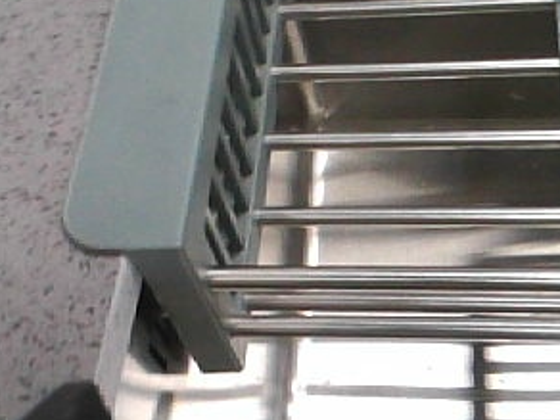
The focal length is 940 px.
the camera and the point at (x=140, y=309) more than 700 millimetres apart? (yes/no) no
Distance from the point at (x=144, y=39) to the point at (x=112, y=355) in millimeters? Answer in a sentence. It comes to 92 millimetres.
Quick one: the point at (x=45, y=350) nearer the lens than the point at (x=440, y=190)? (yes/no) yes
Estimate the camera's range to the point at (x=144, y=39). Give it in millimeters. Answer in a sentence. It's about 278 millimetres away.
